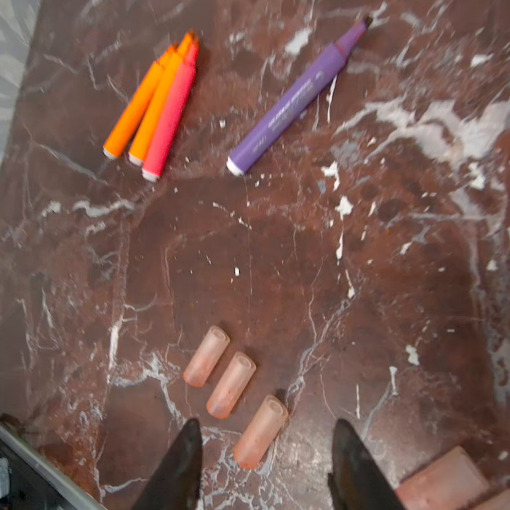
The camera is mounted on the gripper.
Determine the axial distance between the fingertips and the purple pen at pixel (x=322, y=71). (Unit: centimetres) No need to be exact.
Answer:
17 centimetres.
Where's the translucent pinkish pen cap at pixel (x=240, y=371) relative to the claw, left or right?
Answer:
Left.
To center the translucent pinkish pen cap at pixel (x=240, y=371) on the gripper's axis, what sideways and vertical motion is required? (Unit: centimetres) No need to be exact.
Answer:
1 centimetre left, then 7 centimetres down.
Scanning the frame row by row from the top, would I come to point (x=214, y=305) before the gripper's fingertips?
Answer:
Yes.
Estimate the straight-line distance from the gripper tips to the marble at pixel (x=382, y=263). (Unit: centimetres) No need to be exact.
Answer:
11 centimetres.
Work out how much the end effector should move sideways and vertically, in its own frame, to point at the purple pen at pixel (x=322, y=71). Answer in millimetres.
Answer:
Move 40 millimetres right and 83 millimetres up.
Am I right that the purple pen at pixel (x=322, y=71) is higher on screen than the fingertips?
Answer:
Yes.
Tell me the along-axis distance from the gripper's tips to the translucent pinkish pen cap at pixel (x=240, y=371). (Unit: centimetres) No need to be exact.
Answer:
9 centimetres.
